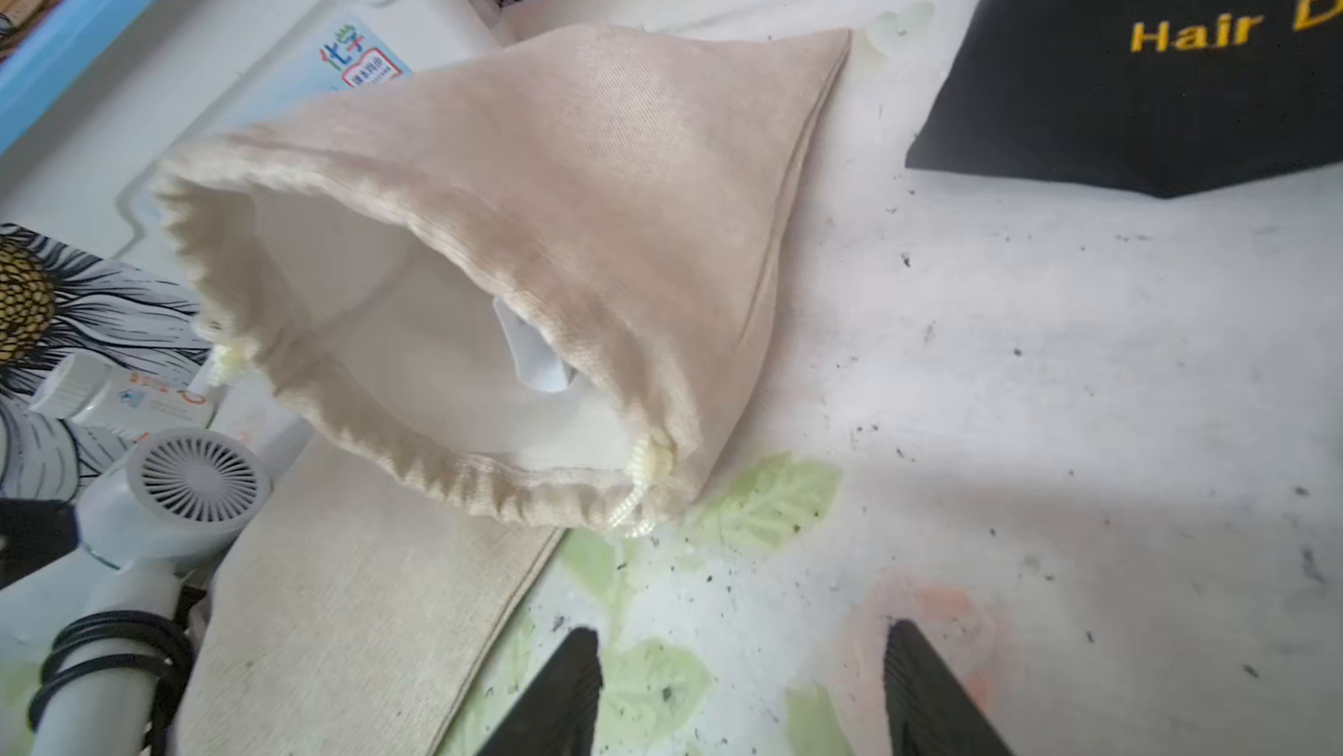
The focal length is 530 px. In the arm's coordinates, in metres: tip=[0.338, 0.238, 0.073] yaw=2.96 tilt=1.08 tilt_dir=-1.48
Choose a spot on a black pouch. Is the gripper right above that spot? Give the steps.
Black pouch: pixel (1236, 20)
Where the gripper would land: (842, 665)
Offset right in the picture ≈ 0.146 m
Offset up in the picture ≈ 0.162 m
Picture right, in the arm's axes = (cos(yaw), sin(yaw)) = (cos(2.96), sin(2.96)) = (-0.984, 0.181)
Picture up, in the arm's axes = (-sin(yaw), cos(yaw)) = (-0.181, -0.984)
Move = offset right × picture right + offset up × picture up = 0.146 × (-0.984, 0.181) + 0.162 × (-0.181, -0.984) = (-0.173, -0.133) m
New position = tip + move = (0.338, 0.238) + (-0.173, -0.133) = (0.165, 0.105) m
Distance to move = √((-0.173)² + (-0.133)²) = 0.218 m
Lined up (within 0.02 m)? 0.218 ≥ 0.02, so no
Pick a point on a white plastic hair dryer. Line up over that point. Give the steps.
White plastic hair dryer: pixel (179, 495)
Where the gripper would land: (842, 665)
Offset right in the picture ≈ -0.355 m
Offset up in the picture ≈ 0.079 m
Picture right, in the arm's axes = (cos(yaw), sin(yaw)) = (cos(2.96), sin(2.96)) = (-0.984, 0.181)
Picture up, in the arm's axes = (-sin(yaw), cos(yaw)) = (-0.181, -0.984)
Move = offset right × picture right + offset up × picture up = -0.355 × (-0.984, 0.181) + 0.079 × (-0.181, -0.984) = (0.335, -0.142) m
New position = tip + move = (0.338, 0.238) + (0.335, -0.142) = (0.673, 0.096) m
Distance to move = √(0.335² + (-0.142)²) = 0.364 m
Already lined up (within 0.02 m)? 0.364 ≥ 0.02, so no
